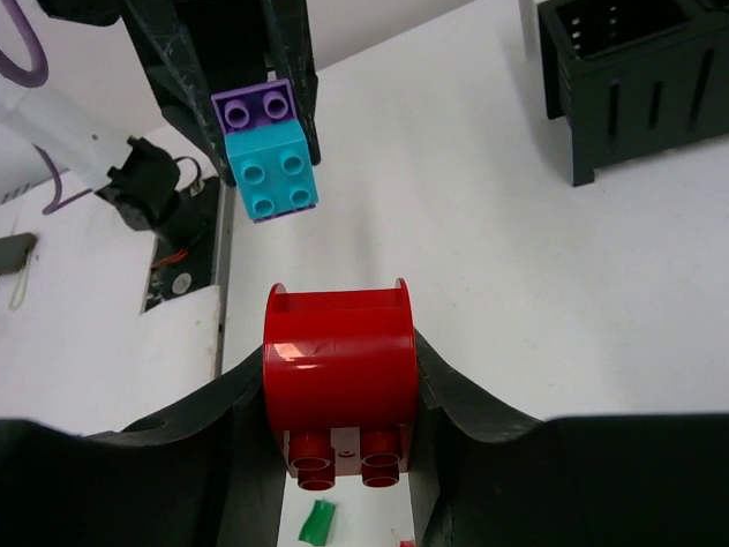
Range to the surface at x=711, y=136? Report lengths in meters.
0.388 meters

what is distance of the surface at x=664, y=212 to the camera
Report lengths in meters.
0.392 meters

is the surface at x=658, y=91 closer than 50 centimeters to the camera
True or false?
true

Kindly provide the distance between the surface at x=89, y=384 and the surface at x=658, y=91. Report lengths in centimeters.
68.0 centimeters

